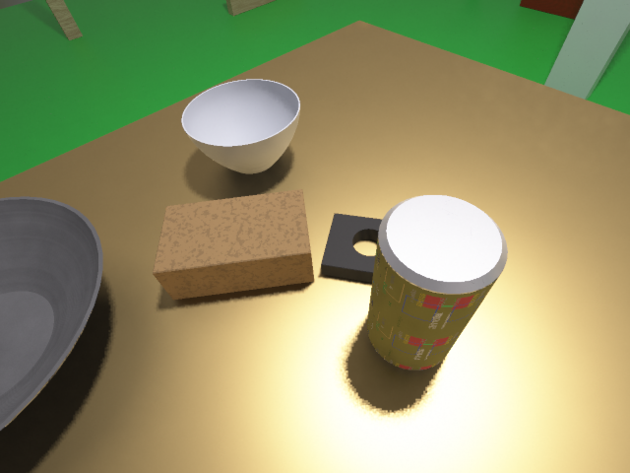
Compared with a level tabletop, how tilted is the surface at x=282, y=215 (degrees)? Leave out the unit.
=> 0
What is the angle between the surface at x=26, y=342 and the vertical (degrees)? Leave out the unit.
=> 90
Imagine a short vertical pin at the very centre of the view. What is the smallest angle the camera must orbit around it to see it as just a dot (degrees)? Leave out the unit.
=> 39
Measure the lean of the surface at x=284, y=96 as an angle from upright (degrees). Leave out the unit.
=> 14
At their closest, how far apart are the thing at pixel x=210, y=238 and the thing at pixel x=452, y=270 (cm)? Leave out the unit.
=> 6
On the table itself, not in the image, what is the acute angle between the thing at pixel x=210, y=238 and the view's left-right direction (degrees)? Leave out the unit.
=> 7
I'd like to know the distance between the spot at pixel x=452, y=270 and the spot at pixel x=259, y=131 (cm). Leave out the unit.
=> 34
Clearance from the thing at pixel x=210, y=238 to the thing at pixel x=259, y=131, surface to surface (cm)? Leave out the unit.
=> 5
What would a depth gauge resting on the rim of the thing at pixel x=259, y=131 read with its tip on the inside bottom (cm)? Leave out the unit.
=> 6
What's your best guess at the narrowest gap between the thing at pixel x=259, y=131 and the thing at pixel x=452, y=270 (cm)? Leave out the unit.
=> 17
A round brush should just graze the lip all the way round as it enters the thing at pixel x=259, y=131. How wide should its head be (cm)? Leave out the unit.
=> 12
